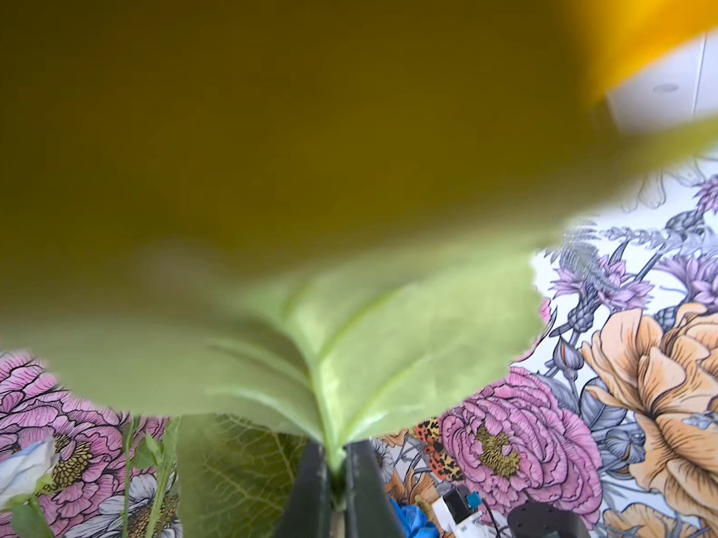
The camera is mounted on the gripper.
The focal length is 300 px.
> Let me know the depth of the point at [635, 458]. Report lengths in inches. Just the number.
22.6
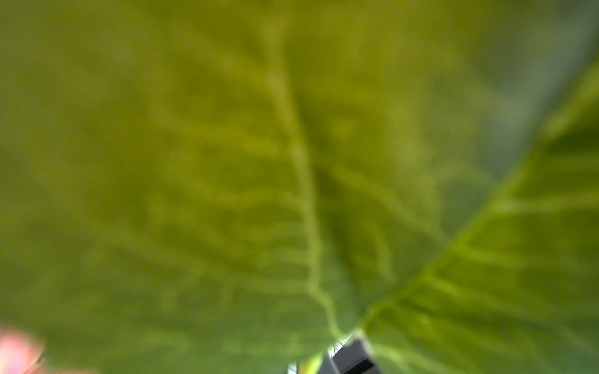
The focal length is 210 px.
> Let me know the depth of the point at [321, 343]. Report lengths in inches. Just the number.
2.8
